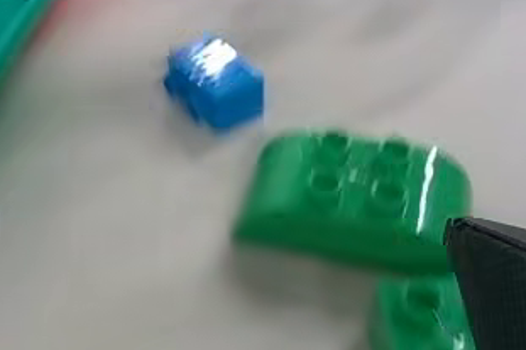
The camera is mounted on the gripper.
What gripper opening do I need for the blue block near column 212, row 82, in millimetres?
I'd estimate 37 mm.

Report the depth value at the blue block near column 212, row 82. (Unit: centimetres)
It's about 22.6 cm away.

